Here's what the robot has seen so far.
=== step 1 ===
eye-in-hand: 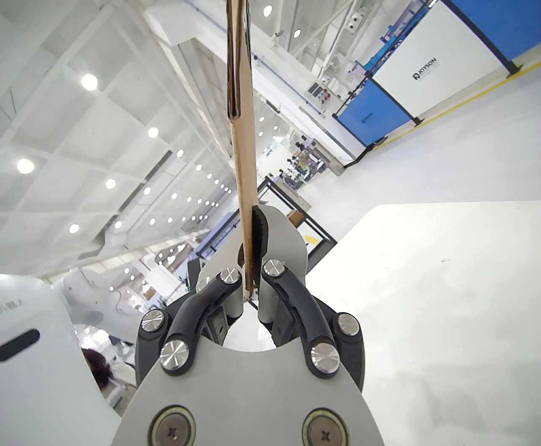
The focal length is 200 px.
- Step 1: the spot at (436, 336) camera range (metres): 0.24
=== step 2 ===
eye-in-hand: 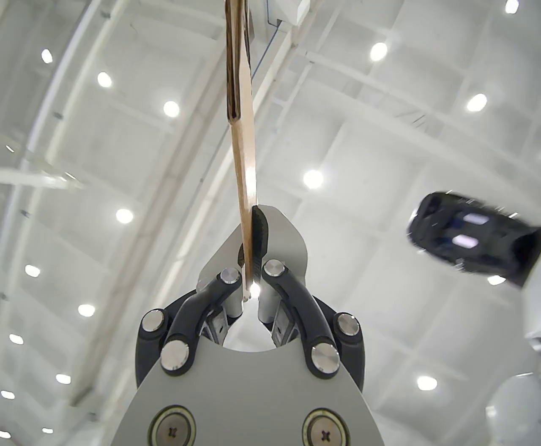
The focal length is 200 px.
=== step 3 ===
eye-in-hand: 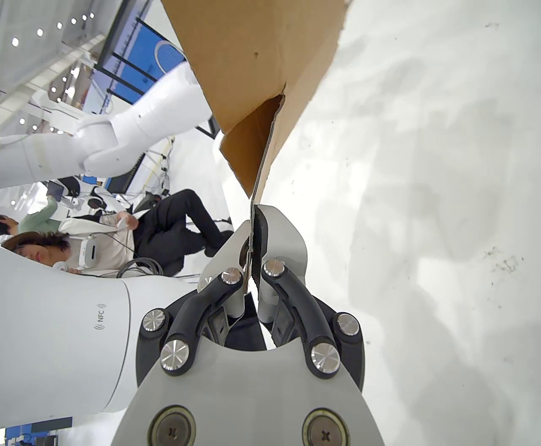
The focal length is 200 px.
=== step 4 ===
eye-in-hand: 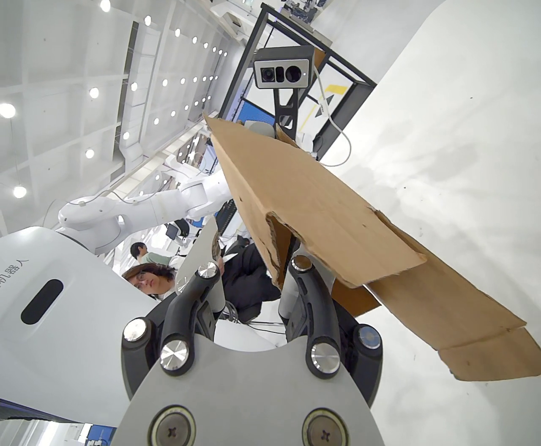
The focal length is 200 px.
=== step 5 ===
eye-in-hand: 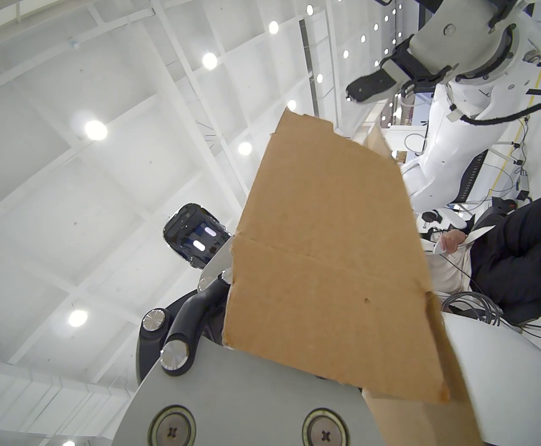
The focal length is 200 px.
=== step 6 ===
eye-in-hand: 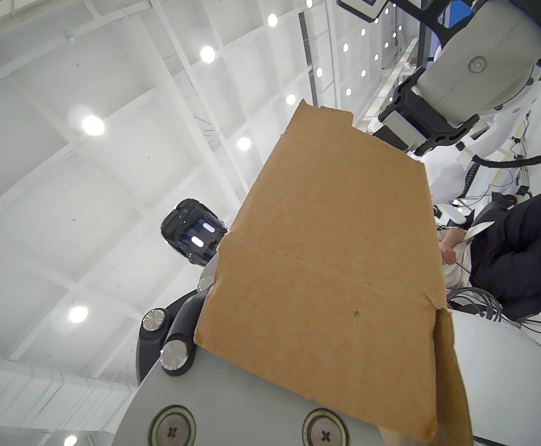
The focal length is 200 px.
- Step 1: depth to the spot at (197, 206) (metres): 6.07
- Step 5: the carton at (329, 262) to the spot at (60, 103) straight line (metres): 3.88
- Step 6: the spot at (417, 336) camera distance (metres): 0.06
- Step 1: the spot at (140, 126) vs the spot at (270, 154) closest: spot at (140, 126)
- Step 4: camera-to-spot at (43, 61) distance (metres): 2.31
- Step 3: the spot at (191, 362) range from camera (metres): 0.06
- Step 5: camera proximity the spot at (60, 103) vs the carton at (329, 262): carton at (329, 262)
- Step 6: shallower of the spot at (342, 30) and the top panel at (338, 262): top panel at (338, 262)
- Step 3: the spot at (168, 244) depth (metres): 1.10
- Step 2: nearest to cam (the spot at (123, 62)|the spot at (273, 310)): spot at (273, 310)
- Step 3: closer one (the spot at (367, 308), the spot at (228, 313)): spot at (228, 313)
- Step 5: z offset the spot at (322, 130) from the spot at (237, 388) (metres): 0.07
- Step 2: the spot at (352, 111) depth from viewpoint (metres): 2.65
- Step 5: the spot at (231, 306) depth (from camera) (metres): 0.06
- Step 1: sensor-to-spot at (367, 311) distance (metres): 0.37
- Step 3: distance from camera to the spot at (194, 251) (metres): 1.12
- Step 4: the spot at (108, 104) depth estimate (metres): 3.56
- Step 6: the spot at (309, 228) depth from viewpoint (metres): 0.08
